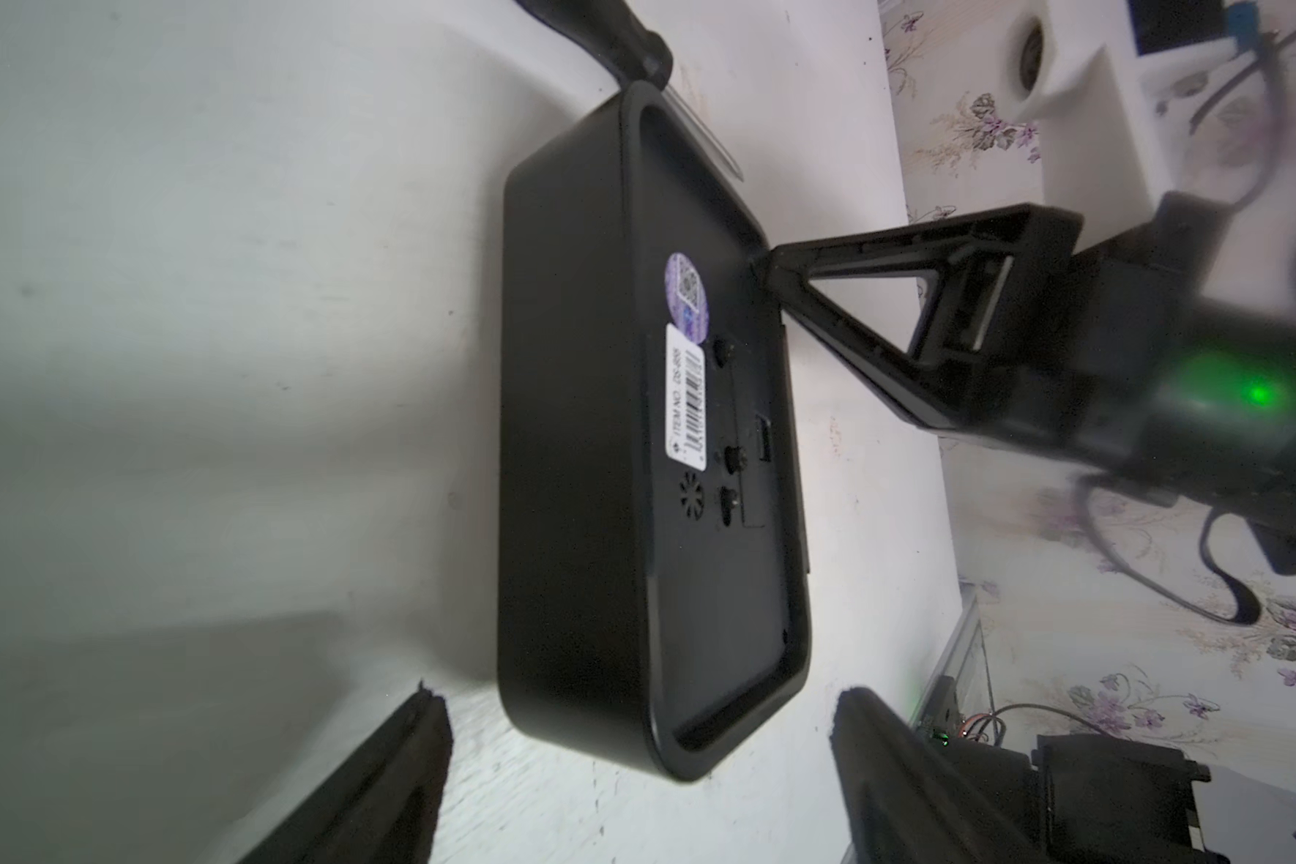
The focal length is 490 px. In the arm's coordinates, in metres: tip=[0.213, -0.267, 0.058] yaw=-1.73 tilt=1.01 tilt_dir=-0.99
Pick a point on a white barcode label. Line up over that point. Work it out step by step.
White barcode label: at (686, 392)
Spot straight below the gripper: (495, 659)
Gap right in the picture ≈ 0.021 m
Gap up in the picture ≈ 0.064 m
Picture right, in the arm's axes = (cos(yaw), sin(yaw)) = (cos(-1.73), sin(-1.73)) = (-0.159, -0.987)
Picture up, in the arm's axes = (-sin(yaw), cos(yaw)) = (0.987, -0.159)
Move = gap right × picture right + gap up × picture up = 0.021 × (-0.159, -0.987) + 0.064 × (0.987, -0.159) = (0.060, -0.031) m
Goal = tip + move = (0.213, -0.267) + (0.060, -0.031) = (0.273, -0.298) m
Length of the move = √(0.060² + (-0.031)²) = 0.068 m
Lined up before the move (within 0.02 m)? 0.068 ≥ 0.02, so no
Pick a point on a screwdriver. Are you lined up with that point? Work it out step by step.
Screwdriver: at (642, 59)
Spot straight below the gripper: (495, 659)
Gap right in the picture ≈ 0.040 m
Gap up in the picture ≈ 0.183 m
Picture right, in the arm's axes = (cos(yaw), sin(yaw)) = (cos(-1.73), sin(-1.73)) = (-0.159, -0.987)
Picture up, in the arm's axes = (-sin(yaw), cos(yaw)) = (0.987, -0.159)
Move = gap right × picture right + gap up × picture up = 0.040 × (-0.159, -0.987) + 0.183 × (0.987, -0.159) = (0.174, -0.069) m
Goal = tip + move = (0.213, -0.267) + (0.174, -0.069) = (0.387, -0.336) m
Length of the move = √(0.174² + (-0.069)²) = 0.187 m
Lined up (within 0.02 m)? 0.187 ≥ 0.02, so no
